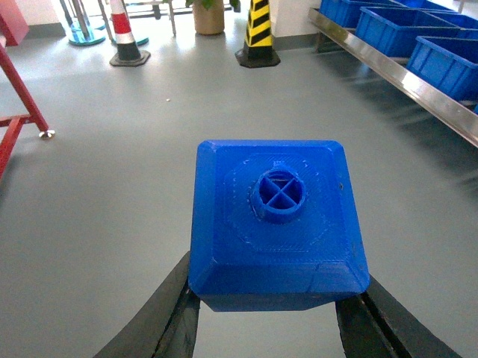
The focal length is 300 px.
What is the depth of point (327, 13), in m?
2.148
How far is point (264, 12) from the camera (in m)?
2.228
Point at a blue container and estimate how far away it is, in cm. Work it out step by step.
Location: (276, 239)
Edges: (193, 225), (358, 225)
Size in pixels = 358 - 193 = 165 px
Real size: about 4.2 cm
Depth = focal length * real size / size in pixels = 300 * 4.2 / 165 = 7.6 cm
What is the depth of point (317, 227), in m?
0.076
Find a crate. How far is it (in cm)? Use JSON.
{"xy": [445, 63], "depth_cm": 140.3}
